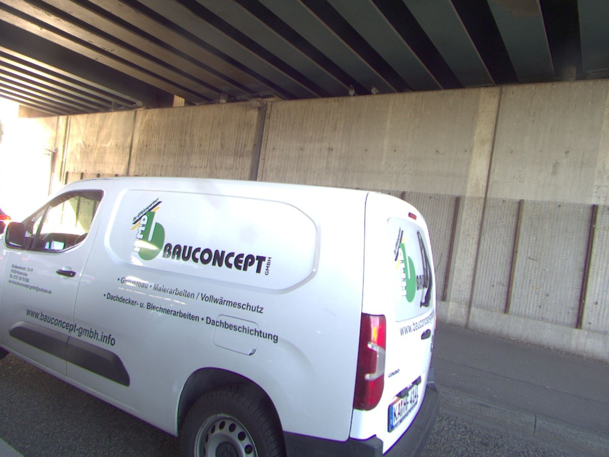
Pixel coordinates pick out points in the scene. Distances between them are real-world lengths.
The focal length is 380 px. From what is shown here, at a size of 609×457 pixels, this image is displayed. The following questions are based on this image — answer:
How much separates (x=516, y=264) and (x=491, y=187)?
1.44m

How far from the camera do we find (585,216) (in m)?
6.48

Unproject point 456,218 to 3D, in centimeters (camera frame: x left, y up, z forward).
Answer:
(-296, 19, 743)

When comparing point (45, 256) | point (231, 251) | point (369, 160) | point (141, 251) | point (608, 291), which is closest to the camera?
point (231, 251)

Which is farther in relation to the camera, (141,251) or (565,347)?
(565,347)

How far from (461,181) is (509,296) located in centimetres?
223

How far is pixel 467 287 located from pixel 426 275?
5.45 m

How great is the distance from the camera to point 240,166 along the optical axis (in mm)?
10195

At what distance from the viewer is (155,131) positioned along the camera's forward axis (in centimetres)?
1208

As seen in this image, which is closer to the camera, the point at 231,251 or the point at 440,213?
the point at 231,251

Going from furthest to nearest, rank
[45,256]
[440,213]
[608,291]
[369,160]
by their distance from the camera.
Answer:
[369,160] → [440,213] → [608,291] → [45,256]

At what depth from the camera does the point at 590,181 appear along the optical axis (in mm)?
6479

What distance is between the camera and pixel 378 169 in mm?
8285

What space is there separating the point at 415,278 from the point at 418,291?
113mm

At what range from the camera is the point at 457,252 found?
7.33 m

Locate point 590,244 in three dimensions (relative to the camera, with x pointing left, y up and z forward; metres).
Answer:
(-4.74, -0.26, 6.41)

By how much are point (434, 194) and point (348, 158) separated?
2.10 meters

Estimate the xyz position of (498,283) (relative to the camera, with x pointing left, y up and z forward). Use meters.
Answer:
(-3.55, -0.97, 7.00)

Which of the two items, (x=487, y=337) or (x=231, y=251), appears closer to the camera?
(x=231, y=251)

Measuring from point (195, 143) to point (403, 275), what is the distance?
10.2 meters

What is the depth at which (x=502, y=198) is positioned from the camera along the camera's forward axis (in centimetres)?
707

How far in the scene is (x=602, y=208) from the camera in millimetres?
6373

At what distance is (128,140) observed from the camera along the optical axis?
1271 centimetres
